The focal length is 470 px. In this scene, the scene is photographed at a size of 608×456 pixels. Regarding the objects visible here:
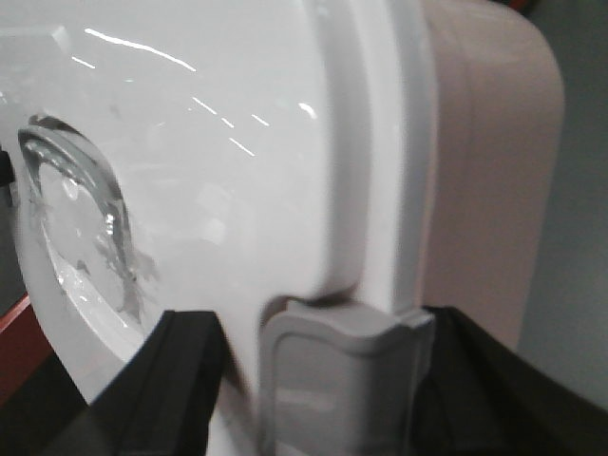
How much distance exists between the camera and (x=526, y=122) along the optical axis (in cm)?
10.4

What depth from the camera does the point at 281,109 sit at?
8.6 centimetres

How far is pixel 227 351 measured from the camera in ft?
0.37

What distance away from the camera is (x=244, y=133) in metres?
0.09

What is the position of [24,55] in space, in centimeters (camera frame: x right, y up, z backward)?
(-9.8, 5.5, -16.4)

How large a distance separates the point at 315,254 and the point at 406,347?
2.3 cm

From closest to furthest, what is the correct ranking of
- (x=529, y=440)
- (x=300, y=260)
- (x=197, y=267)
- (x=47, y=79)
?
1. (x=529, y=440)
2. (x=300, y=260)
3. (x=197, y=267)
4. (x=47, y=79)

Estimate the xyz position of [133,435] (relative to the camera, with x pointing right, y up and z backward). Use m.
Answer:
(-0.025, -0.032, -0.069)

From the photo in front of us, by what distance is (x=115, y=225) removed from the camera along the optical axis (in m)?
0.15

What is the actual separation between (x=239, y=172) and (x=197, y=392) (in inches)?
1.69

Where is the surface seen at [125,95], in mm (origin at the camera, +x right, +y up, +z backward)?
(-45, 30, -119)

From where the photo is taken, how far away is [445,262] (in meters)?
0.10

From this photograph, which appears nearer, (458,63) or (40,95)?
(458,63)

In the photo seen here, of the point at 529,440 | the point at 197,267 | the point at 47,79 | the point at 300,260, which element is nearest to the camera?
the point at 529,440

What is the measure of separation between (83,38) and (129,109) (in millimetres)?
25

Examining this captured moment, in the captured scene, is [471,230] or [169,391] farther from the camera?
[471,230]

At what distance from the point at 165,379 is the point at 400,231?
0.161ft

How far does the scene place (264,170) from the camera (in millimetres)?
92

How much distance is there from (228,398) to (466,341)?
61 mm

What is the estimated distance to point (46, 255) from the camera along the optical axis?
0.29 meters

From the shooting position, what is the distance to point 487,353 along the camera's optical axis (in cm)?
8.5

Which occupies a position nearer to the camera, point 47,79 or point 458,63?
point 458,63

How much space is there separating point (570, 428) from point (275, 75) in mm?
72
